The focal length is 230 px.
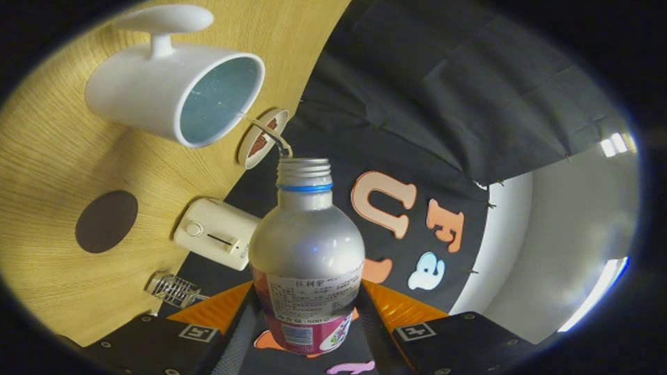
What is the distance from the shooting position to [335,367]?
27.55 inches

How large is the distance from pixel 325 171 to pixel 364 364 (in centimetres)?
113.2

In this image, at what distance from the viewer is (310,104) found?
893 millimetres

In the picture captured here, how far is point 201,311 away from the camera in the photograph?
0.280 feet

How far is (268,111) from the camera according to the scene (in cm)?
53.0

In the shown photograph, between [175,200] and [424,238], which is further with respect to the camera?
[424,238]

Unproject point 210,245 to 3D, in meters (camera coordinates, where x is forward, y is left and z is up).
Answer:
(0.402, 0.247, -0.134)

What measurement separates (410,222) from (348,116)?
1.973 ft

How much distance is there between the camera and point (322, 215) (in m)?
0.11

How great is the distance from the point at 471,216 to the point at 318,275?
1.34 meters

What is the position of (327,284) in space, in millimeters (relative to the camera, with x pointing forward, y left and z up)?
(102, 2, -53)

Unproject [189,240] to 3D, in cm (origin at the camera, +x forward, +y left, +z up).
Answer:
(38.3, 28.9, -11.9)

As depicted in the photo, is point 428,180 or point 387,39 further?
point 428,180

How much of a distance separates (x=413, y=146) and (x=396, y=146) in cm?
10.1

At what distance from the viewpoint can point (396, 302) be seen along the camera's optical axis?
10.5 centimetres

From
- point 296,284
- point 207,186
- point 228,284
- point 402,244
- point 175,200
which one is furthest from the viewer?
point 402,244

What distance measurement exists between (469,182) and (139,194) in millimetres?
1427

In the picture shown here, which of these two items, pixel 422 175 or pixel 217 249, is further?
pixel 422 175

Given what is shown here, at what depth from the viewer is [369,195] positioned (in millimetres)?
973

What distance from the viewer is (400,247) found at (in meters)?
0.95

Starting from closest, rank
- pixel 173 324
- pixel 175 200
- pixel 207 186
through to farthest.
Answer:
pixel 173 324 < pixel 175 200 < pixel 207 186

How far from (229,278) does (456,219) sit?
44.78 inches

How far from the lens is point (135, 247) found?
9.50 inches
